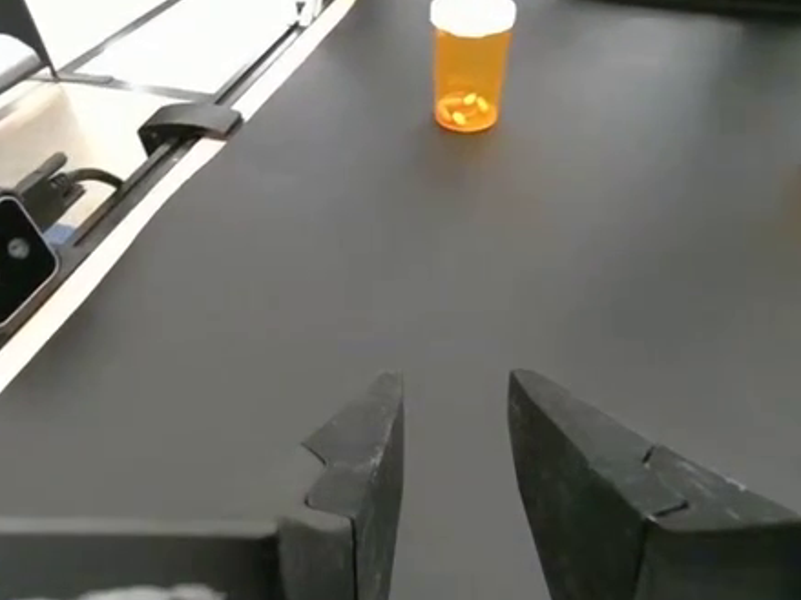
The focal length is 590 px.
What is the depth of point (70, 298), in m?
0.264
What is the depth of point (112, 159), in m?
1.748
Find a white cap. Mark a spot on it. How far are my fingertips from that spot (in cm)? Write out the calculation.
Where the fingertips would meet: pixel (456, 392), depth ≈ 10.9 cm
White cap: pixel (471, 13), depth ≈ 31.6 cm
Forward = object depth - fingertip depth = 31.6 - 10.9 = 20.7 cm
Right of the fingertips ≈ 2.9 cm
Down from the fingertips ≈ -16.7 cm
Straight-line distance = √(forward² + right² + down²) = √(20.7² + 2.9² + (-16.7)²) = 26.8 cm
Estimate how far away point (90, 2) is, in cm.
250.0
